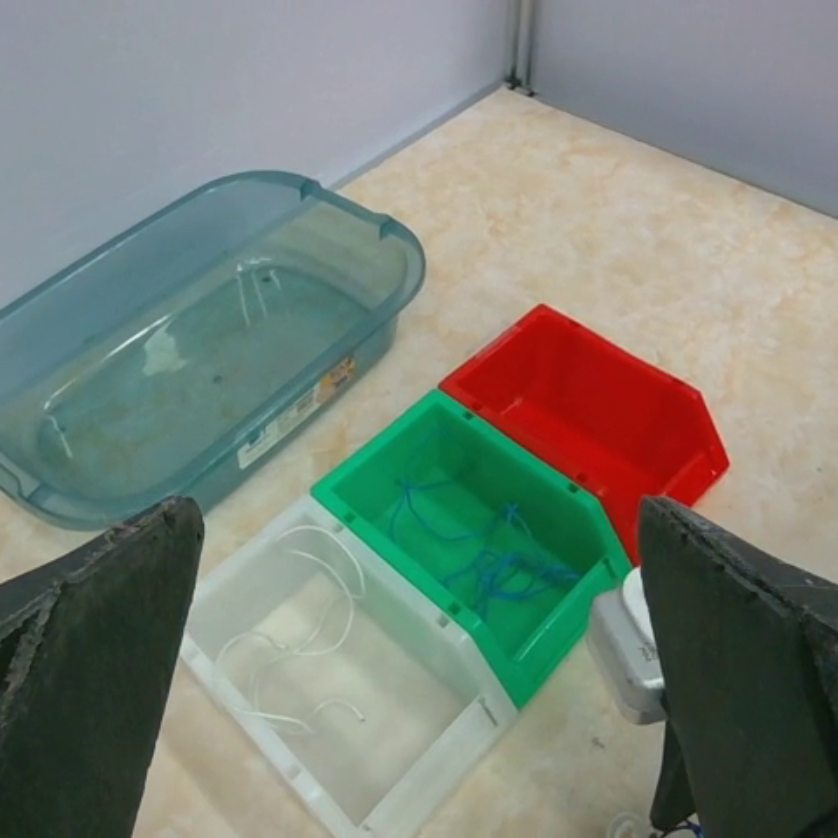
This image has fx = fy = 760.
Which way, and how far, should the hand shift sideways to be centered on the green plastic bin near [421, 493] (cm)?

right by 0.4

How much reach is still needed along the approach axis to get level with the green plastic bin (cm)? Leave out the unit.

24.4

